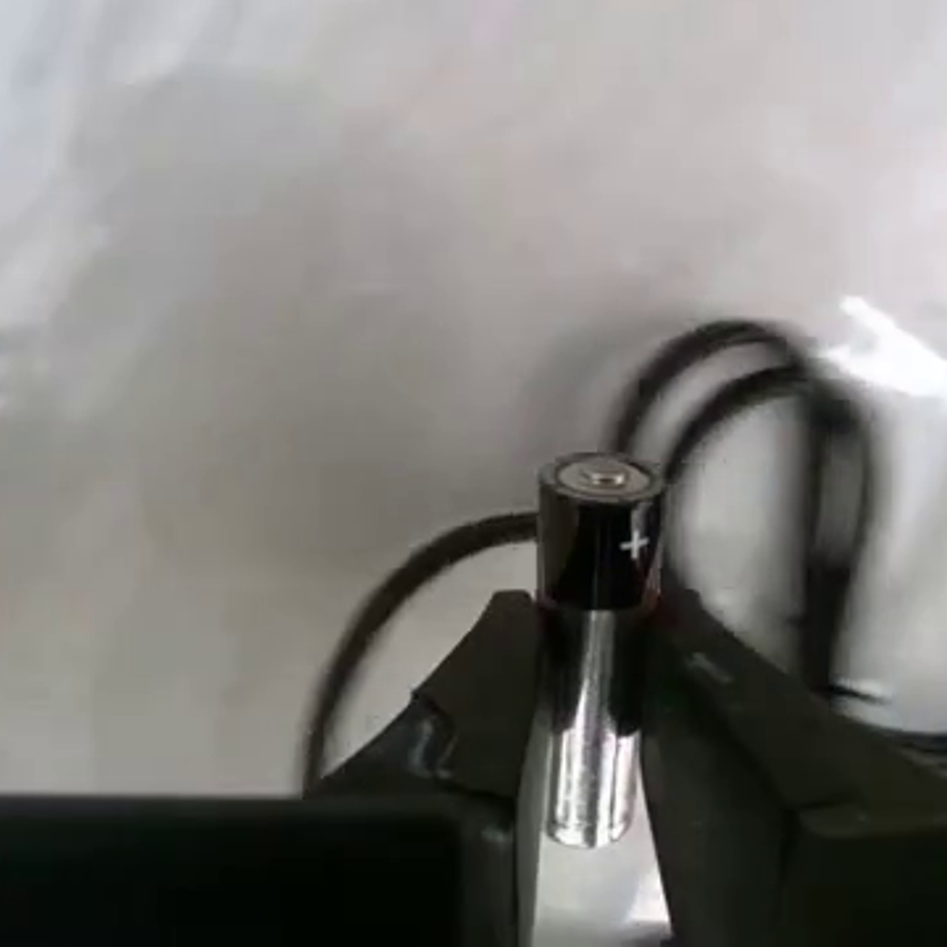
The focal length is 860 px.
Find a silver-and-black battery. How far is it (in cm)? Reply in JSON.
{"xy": [603, 487], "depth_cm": 9.0}
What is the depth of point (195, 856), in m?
0.035
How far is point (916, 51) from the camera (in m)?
0.125
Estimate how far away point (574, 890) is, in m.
0.156
